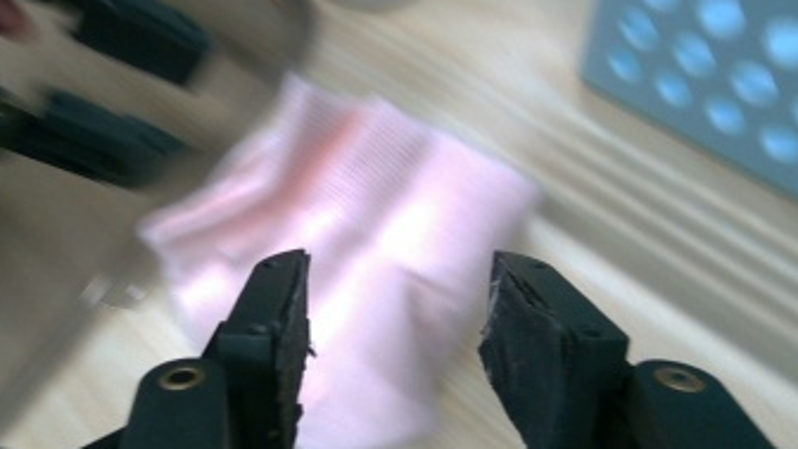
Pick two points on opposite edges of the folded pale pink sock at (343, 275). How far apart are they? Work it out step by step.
Physical size ≈ 11.2 cm
Endpoints: (188, 196), (463, 337)
Size in pixels = √((463 − 188)² + (337 − 196)²) = 309 px
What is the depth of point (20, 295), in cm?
20.3
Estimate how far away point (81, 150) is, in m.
0.139
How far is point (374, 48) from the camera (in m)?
0.193
